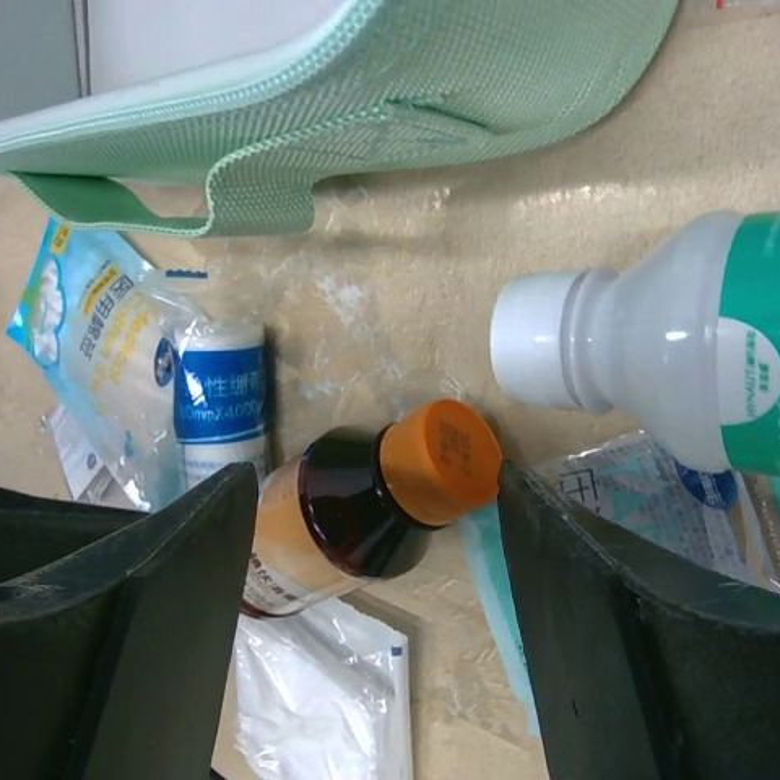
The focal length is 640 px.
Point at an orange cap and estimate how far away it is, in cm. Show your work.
Position in the image: (441, 454)
Edge pixels: (416, 412), (465, 511)
Apparent span = √((465 − 416)² + (511 − 412)²) = 110 px
Physical span ≈ 2.6 cm
Depth = focal length × physical span ÷ apparent span = 640 × 2.6 ÷ 110 = 15.1 cm
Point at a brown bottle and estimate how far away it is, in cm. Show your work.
Position in the image: (351, 511)
Edge pixels: (335, 429), (388, 577)
Apparent span = √((388 − 335)² + (577 − 429)²) = 157 px
Physical span ≈ 4.1 cm
Depth = focal length × physical span ÷ apparent span = 640 × 4.1 ÷ 157 = 16.7 cm
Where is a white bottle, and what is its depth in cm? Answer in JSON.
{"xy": [741, 342], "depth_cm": 9.1}
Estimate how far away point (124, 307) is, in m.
0.276
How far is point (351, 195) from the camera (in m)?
0.195
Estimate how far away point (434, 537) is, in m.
0.197
